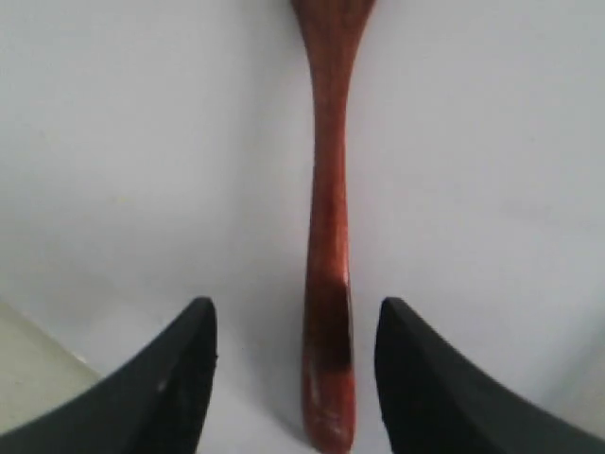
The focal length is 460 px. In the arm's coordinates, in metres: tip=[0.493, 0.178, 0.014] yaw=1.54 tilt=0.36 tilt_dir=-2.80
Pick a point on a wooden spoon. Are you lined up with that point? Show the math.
Wooden spoon: pixel (333, 24)
Where the gripper would land: (302, 320)
Gap right in the image ≈ 0.007 m
Gap up in the image ≈ 0.081 m
Image right, in the arm's axes = (cos(yaw), sin(yaw)) = (cos(1.54), sin(1.54)) = (0.031, 1.000)
Image up, in the arm's axes = (-sin(yaw), cos(yaw)) = (-1.000, 0.031)
Move = gap right × image right + gap up × image up = 0.007 × (0.031, 1.000) + 0.081 × (-1.000, 0.031) = (-0.081, 0.010) m
Target = tip + move = (0.493, 0.178) + (-0.081, 0.010) = (0.412, 0.188) m
Length of the move = √((-0.081)² + 0.010²) = 0.082 m
Lined up (within 0.02 m)? 0.082 ≥ 0.02, so no
